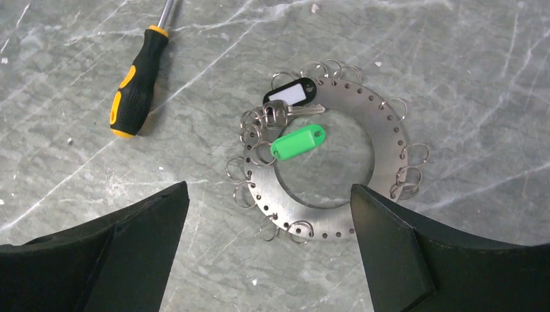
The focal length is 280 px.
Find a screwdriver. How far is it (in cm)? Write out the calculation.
Location: (132, 101)
Endpoints: (122, 137), (154, 25)
Apparent span = √((154 − 122)² + (137 − 25)²) = 116 px
Physical span ≈ 10.4 cm
Distance from the camera = focal length × physical span ÷ apparent span = 280 × 10.4 ÷ 116 = 25.1 cm
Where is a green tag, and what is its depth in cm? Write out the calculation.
Location: (300, 141)
Endpoints: (272, 153), (324, 130)
Apparent span = √((324 − 272)² + (153 − 130)²) = 57 px
Physical span ≈ 4.9 cm
Distance from the camera = focal length × physical span ÷ apparent span = 280 × 4.9 ÷ 57 = 24.1 cm
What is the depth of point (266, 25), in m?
0.258
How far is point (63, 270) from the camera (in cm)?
6.4
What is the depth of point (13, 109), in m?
0.282
